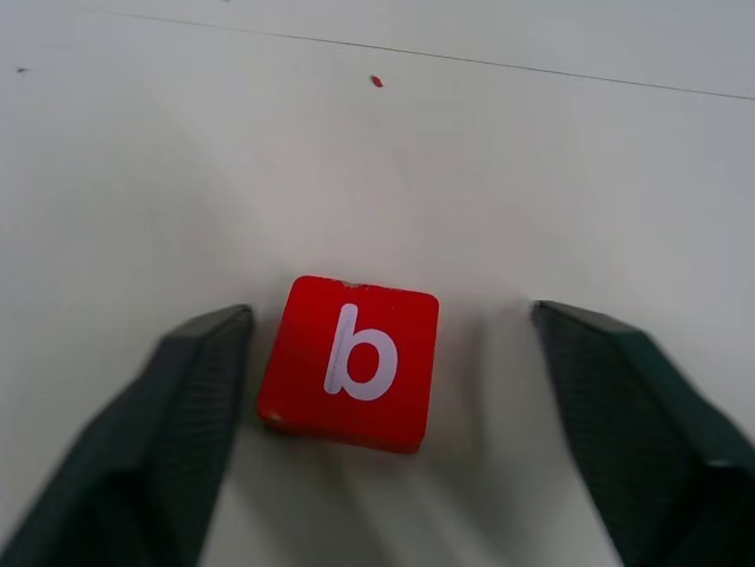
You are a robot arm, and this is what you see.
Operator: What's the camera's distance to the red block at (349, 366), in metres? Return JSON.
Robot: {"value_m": 0.093}
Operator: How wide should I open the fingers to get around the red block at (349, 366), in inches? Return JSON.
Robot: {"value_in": 1.3}
